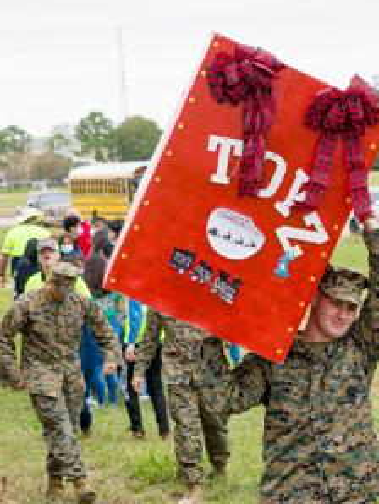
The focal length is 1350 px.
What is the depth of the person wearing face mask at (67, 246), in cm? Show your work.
Edge pixels: (64, 232), (64, 257)
Real size ≈ 29.8 cm
Size in the image = 257 - 232 = 25 px
Depth = focal length * real size / size in the image = 1350 * 29.8 / 25 = 1609.2 cm
